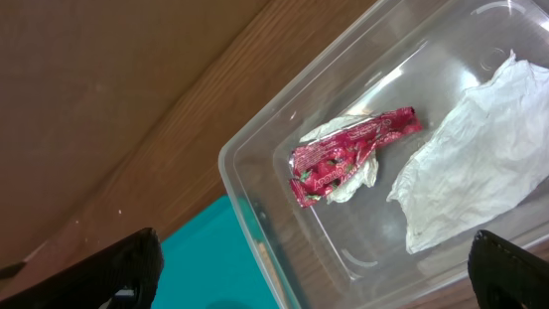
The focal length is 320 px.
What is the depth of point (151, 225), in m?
0.54
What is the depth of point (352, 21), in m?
0.36
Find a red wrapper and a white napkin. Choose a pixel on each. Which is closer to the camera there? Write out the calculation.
Red wrapper: pixel (329, 160), depth ≈ 31.4 cm
White napkin: pixel (518, 121), depth ≈ 26.2 cm
Comparison: 26.2 < 31.4
Closer to the camera: white napkin
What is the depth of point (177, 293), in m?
0.49
